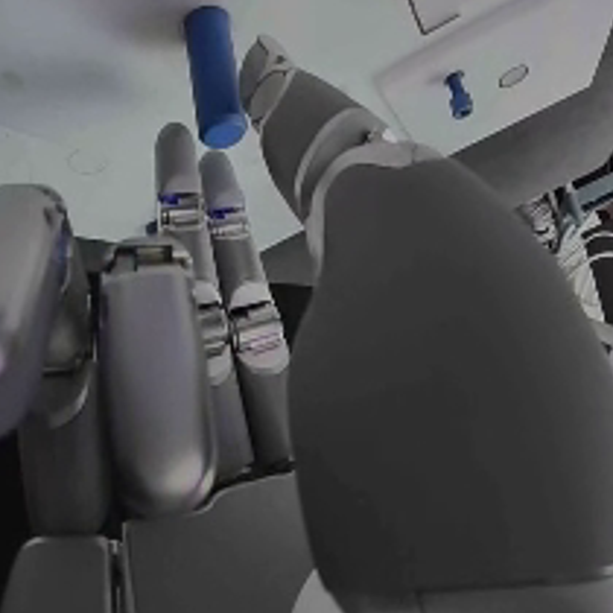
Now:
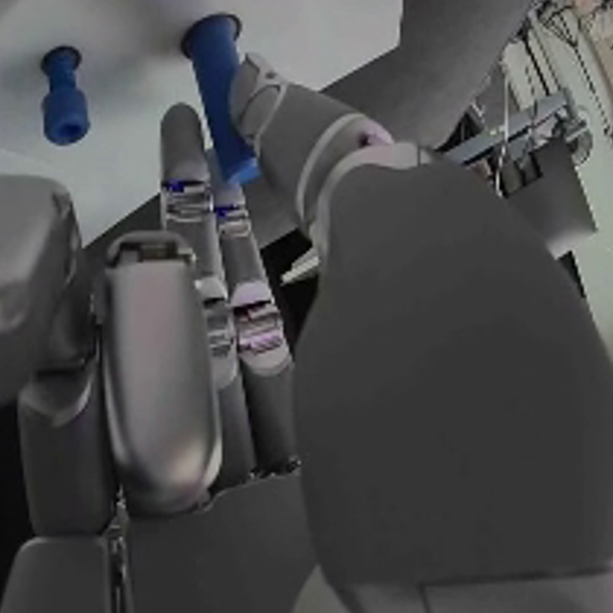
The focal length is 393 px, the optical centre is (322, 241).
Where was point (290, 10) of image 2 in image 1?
[543, 63]
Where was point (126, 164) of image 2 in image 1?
[426, 142]
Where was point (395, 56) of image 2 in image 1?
[587, 91]
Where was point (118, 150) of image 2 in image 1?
[430, 131]
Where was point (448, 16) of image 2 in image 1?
out of view
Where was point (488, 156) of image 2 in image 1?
out of view
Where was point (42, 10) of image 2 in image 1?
[459, 51]
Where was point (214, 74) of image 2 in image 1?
moved
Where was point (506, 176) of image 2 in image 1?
out of view
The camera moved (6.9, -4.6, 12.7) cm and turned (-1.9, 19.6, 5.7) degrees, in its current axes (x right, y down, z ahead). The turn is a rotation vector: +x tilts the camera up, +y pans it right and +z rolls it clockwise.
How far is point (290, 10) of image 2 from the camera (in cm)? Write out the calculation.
Same point in image 1: (543, 63)
Lens distortion: too large to triangulate
Depth by eye ~ 14.7 cm
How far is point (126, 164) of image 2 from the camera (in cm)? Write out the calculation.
Same point in image 1: (426, 142)
Lens distortion: too large to triangulate
Depth by eye ~ 18.5 cm
